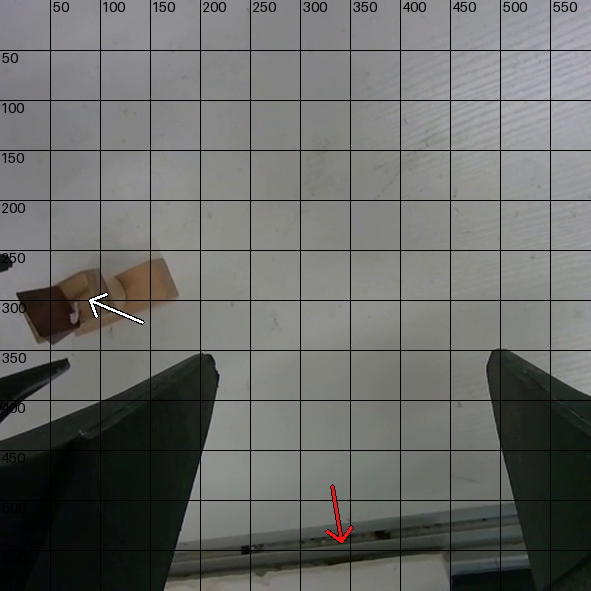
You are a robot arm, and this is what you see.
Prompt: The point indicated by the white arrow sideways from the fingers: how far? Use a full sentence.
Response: The sideways correction needed to align the end effector with the point indicated by the white arrow is 16.5cm to the left.

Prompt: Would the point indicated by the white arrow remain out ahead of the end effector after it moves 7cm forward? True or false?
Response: true

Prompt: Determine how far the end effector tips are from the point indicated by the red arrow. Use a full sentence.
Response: Right now, the point indicated by the red arrow is 26.5cm from the gripper tips.

